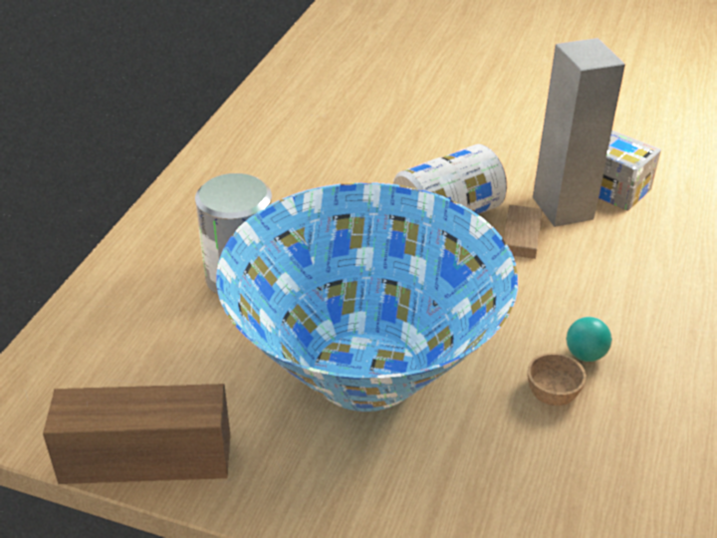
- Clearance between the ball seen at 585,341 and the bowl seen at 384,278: 10.4cm
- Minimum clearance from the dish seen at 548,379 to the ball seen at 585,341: 1.0cm
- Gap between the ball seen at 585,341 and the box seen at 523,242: 12.6cm
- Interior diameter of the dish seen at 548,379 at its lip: 4.8cm
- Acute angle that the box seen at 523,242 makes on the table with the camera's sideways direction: 78°
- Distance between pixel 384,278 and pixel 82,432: 32.2cm
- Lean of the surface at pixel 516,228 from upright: 90°
